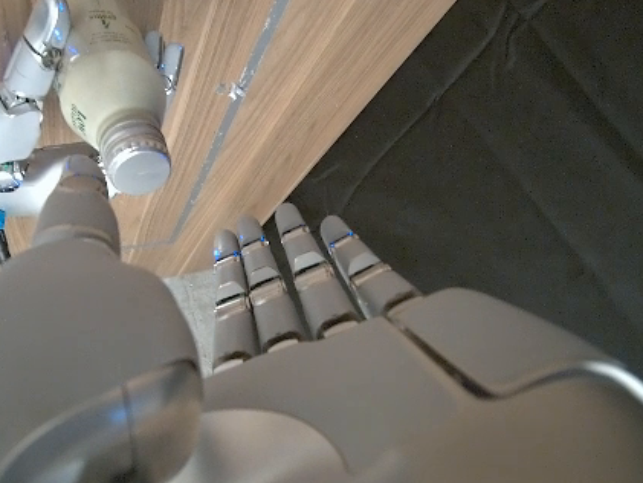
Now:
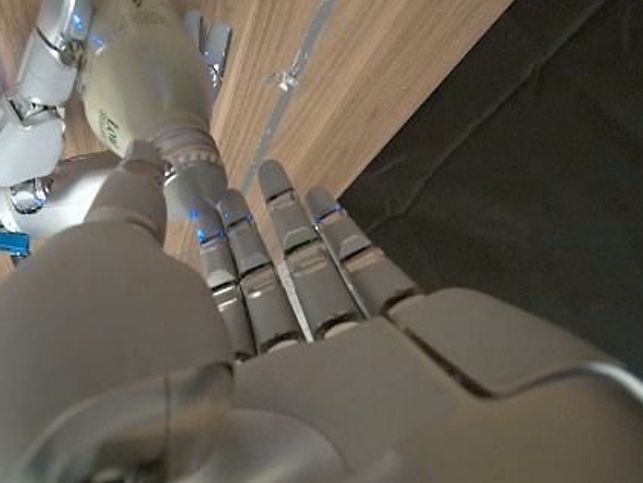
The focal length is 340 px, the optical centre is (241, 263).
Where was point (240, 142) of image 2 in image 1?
[195, 141]
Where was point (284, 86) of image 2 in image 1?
[233, 95]
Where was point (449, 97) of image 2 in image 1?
[374, 116]
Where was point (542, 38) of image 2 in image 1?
[439, 76]
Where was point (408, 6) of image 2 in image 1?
[336, 39]
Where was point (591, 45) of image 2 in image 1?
[471, 84]
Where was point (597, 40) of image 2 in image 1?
[475, 81]
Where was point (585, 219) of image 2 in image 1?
[468, 221]
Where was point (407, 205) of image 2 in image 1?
[341, 207]
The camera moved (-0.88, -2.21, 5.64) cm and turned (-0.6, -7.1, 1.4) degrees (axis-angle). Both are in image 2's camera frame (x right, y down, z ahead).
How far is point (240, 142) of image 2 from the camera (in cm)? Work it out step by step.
Match in image 1: (195, 141)
Lens distortion: small, but non-square pixels can throw off triangulation
Estimated depth ≈ 46.4 cm
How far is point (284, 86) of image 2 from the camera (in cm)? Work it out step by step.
Match in image 1: (233, 95)
Lens distortion: small, but non-square pixels can throw off triangulation
Estimated depth ≈ 40.0 cm
